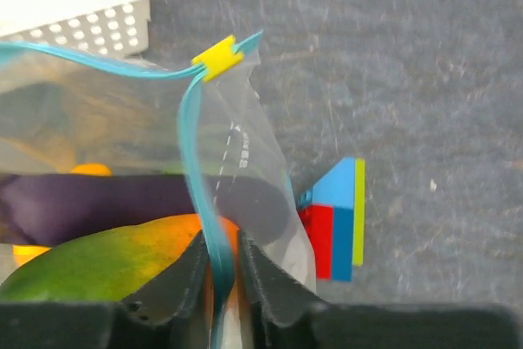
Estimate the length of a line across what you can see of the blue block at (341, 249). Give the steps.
Real size: about 6.2 cm
Edges: (341, 281), (343, 208)
Size in pixels = sqrt((343 - 341)^2 + (281 - 208)^2) = 73 px
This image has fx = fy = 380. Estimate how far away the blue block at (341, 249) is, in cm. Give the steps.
Distance from the camera = focal length * real size / size in pixels = 380 * 6.2 / 73 = 32.3 cm
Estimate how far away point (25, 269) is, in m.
0.15
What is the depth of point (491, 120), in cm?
41.2
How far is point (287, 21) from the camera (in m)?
0.41
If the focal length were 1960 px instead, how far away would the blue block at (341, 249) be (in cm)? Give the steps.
Distance from the camera = focal length * real size / size in pixels = 1960 * 6.2 / 73 = 166.5 cm
